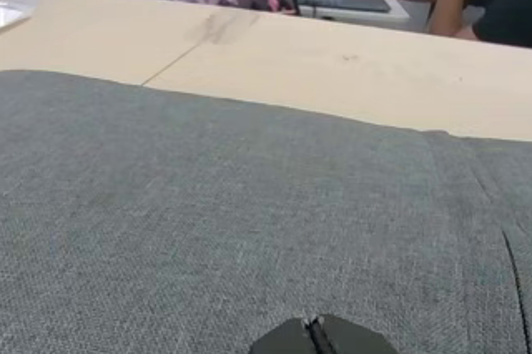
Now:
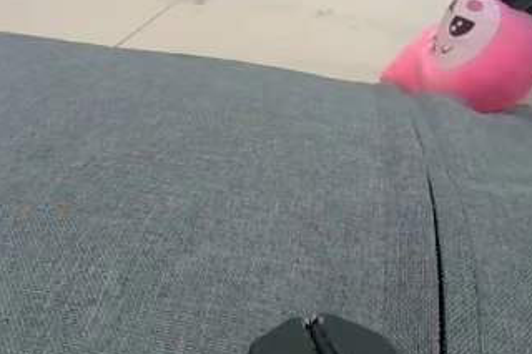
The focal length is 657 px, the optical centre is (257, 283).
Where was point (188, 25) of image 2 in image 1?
[216, 64]
